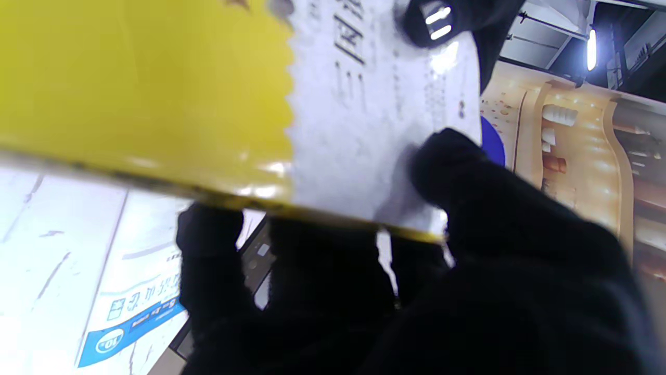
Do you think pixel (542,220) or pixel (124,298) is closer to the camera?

Pixel (542,220)

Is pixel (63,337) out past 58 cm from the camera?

No

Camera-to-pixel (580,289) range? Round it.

Around 5 cm

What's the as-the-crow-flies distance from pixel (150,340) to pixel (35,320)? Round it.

Around 18 cm

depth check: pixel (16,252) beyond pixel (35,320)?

No

